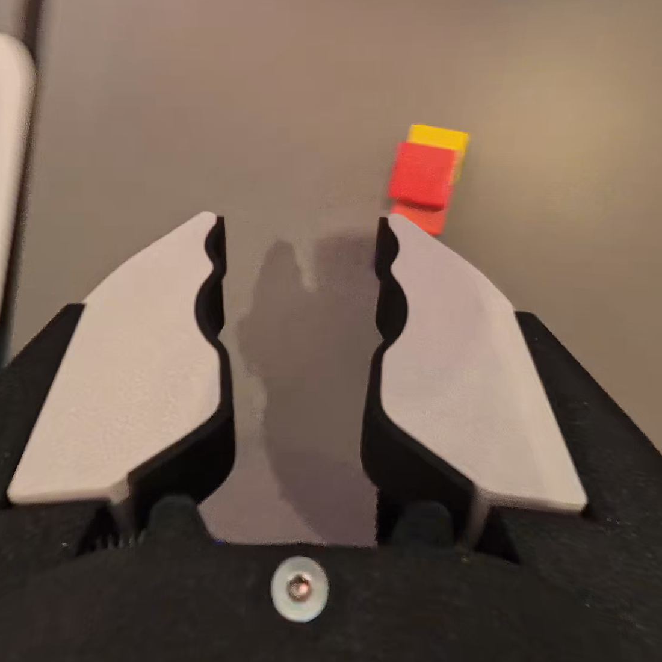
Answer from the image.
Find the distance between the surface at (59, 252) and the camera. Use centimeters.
32.3
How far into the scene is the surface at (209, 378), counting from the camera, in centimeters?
7.9
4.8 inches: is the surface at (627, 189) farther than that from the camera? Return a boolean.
true
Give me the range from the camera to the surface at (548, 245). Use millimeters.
248
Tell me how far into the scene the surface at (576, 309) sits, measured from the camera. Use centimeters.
25.3
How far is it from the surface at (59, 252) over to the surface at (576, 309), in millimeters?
323
